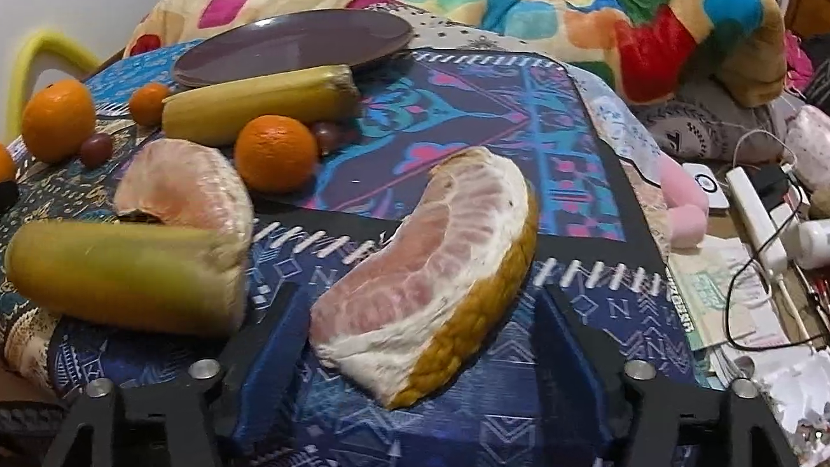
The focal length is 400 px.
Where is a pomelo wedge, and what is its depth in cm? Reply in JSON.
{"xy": [430, 268], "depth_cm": 11.3}
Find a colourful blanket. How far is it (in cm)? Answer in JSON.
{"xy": [558, 13], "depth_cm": 54.3}
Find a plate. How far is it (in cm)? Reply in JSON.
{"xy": [293, 46], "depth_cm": 30.7}
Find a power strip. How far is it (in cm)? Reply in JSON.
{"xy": [755, 211], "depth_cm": 38.4}
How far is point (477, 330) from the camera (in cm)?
10.8
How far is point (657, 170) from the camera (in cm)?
44.7
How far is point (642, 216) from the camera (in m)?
0.168
